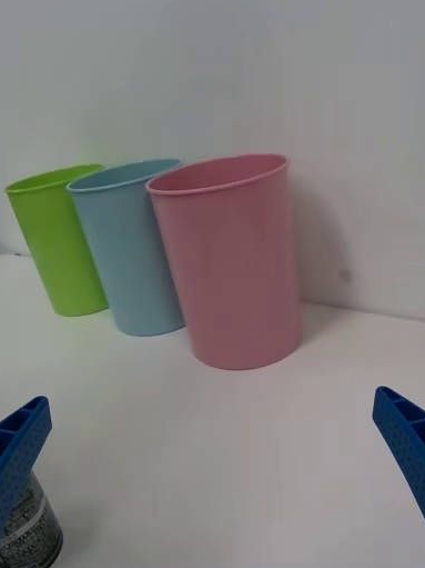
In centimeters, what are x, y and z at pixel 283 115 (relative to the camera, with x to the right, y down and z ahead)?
(8.7, -20.7, 53.2)

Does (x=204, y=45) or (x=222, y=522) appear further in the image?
(x=204, y=45)

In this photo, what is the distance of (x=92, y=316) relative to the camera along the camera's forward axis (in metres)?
0.73

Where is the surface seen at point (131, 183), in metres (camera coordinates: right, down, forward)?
(-0.099, -0.123, 0.534)

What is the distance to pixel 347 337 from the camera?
544 mm

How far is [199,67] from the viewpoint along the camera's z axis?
22.44 inches

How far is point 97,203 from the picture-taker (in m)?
0.55

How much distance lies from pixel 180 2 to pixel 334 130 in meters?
0.26

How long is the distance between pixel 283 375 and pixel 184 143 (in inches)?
14.26

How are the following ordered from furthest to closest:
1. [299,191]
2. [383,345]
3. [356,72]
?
[299,191], [383,345], [356,72]

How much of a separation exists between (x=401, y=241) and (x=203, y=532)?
0.38 m

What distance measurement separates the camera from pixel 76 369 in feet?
1.93

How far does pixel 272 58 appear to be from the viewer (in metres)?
0.51

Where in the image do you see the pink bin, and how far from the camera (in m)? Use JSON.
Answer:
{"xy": [235, 257], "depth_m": 0.460}

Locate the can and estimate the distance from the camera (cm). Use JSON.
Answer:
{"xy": [32, 541], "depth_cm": 32.0}

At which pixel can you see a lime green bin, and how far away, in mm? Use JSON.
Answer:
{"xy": [60, 238], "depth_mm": 674}

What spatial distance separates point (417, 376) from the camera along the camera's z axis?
0.46m

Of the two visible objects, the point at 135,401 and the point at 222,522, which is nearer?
the point at 222,522

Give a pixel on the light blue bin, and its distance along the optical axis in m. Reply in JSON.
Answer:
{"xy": [137, 245], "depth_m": 0.570}

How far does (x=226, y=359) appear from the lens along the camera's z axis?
0.52 metres

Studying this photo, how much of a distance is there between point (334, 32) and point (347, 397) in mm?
383
